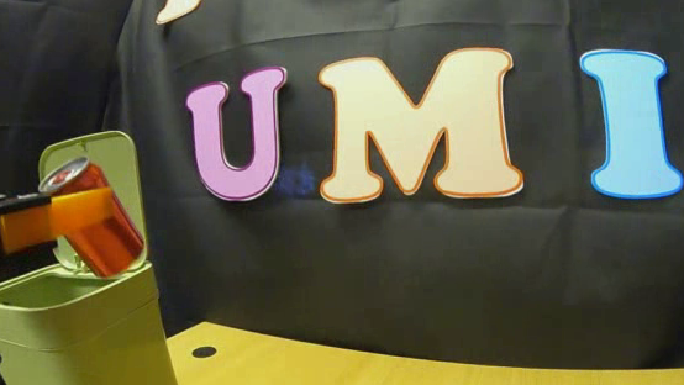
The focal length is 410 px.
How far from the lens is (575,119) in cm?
57.7

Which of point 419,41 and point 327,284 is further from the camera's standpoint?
point 327,284

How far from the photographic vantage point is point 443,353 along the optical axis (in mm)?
686

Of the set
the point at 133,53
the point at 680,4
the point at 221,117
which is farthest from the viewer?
the point at 133,53

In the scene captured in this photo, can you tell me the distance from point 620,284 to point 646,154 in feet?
0.867

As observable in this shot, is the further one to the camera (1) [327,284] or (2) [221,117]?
(2) [221,117]

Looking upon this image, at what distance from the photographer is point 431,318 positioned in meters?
0.695

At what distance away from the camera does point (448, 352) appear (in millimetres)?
681

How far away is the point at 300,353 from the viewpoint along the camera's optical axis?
75.4 centimetres

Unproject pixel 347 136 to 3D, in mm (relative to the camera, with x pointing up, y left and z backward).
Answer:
(124, -9, -758)

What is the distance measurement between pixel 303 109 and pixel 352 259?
0.363 m

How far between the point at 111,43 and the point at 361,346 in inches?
47.66

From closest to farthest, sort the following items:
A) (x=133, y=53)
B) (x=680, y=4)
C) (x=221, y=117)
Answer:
1. (x=680, y=4)
2. (x=221, y=117)
3. (x=133, y=53)

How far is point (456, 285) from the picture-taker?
2.209ft

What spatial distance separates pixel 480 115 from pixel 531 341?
479 millimetres

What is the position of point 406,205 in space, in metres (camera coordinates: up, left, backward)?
(-0.026, -0.118, -0.713)

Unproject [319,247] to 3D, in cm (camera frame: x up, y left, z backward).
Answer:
(-12.5, 4.8, -79.4)

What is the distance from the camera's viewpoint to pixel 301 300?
820mm

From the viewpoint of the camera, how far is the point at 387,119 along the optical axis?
0.726m

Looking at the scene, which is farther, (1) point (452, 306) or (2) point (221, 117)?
(2) point (221, 117)

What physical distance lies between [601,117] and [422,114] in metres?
0.321

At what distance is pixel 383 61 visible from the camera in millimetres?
729

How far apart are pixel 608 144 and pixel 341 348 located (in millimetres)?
695
